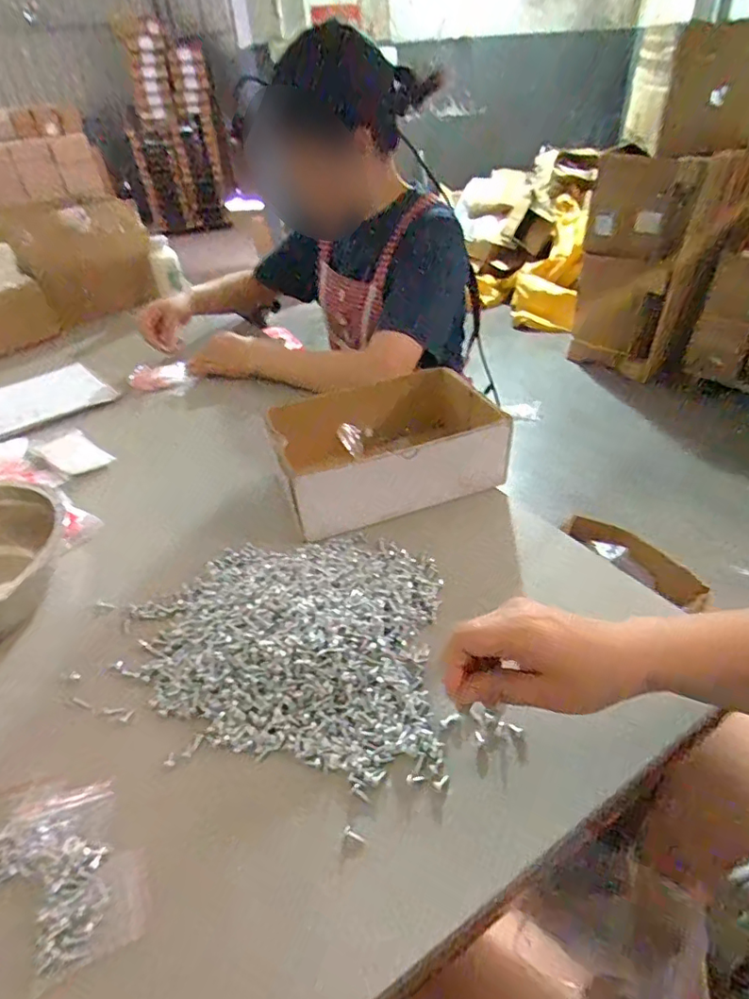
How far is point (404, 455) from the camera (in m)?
0.612
